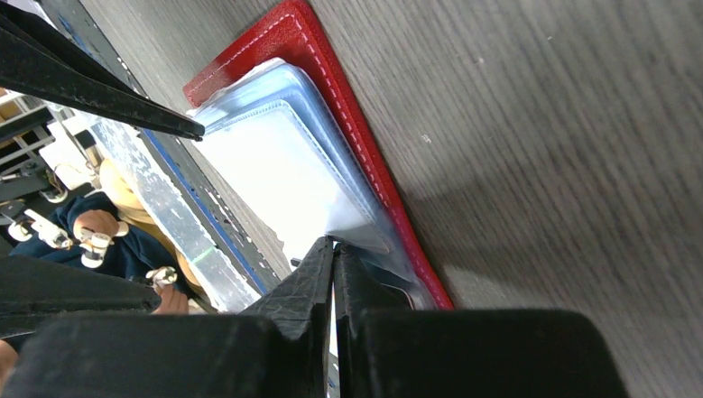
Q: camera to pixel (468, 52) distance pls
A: The range from the camera to pixel (468, 52) is 2.7 inches.
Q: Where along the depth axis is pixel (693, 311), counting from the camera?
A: In camera coordinates, pixel (693, 311) has a depth of 2.6 inches.
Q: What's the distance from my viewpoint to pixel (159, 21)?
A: Measured from the camera, pixel (159, 21) is 6.3 inches away.
